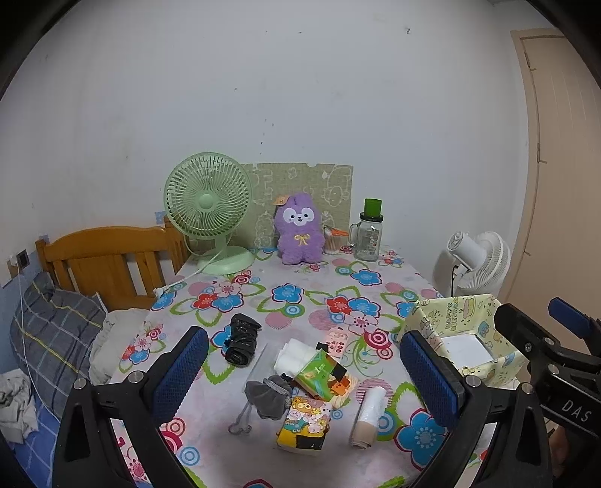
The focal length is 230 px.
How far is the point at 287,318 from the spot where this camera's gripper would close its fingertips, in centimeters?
32.4

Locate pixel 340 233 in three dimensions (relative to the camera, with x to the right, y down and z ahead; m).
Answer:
(0.114, -0.086, 0.686)

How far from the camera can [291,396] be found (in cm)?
26.3

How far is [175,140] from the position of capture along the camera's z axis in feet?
1.919

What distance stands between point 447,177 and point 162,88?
3.597ft

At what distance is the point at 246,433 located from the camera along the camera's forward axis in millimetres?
226

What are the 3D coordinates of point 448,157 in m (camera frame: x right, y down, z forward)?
(0.575, -0.416, 0.710)

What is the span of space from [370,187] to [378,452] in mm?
742

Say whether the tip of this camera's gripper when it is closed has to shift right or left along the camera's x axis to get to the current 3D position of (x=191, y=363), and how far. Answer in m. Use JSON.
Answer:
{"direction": "left", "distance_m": 0.051}

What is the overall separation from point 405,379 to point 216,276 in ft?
1.672

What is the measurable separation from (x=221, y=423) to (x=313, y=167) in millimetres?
704

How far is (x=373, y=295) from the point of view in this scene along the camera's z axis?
51.8cm

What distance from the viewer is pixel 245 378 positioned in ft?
1.014

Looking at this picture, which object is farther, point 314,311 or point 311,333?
point 314,311

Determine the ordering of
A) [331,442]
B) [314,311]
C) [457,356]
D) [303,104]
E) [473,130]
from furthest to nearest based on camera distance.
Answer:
[473,130], [303,104], [314,311], [457,356], [331,442]

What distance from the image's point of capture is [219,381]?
0.297 meters

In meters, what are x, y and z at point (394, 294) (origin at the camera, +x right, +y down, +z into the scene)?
(0.220, 0.076, 0.523)

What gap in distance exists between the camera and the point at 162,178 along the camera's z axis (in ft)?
2.061

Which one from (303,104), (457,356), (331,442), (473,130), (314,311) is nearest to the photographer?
(331,442)

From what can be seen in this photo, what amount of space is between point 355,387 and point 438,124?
906 millimetres

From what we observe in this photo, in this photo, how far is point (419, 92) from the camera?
59.3cm

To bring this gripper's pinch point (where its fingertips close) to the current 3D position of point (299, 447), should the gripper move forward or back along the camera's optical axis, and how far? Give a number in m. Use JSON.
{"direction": "forward", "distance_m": 0.064}

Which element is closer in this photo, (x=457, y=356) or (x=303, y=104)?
(x=457, y=356)

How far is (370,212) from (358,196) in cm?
13.5

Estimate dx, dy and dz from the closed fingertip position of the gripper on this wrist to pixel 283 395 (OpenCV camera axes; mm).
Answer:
(-24, 131, 123)

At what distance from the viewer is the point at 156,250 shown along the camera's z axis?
2.260ft

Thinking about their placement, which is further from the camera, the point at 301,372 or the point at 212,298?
the point at 212,298
